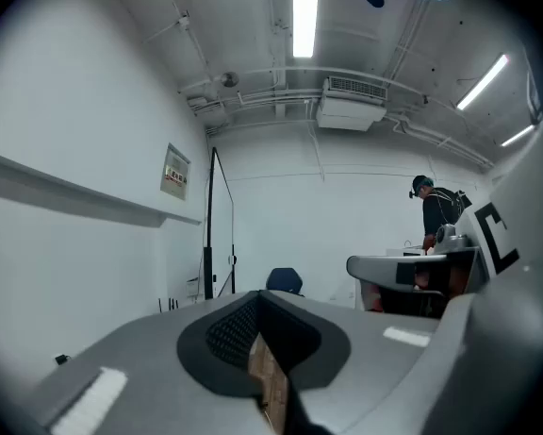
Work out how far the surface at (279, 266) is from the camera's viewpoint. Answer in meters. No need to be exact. 1.92 m
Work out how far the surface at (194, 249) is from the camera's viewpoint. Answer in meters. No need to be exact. 1.78 m
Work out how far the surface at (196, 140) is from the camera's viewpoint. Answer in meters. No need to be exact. 1.85 m
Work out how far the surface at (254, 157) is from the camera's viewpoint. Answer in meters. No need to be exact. 2.22 m
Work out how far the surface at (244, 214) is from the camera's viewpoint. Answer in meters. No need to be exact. 2.06 m
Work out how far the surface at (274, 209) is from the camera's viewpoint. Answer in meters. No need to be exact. 2.06 m
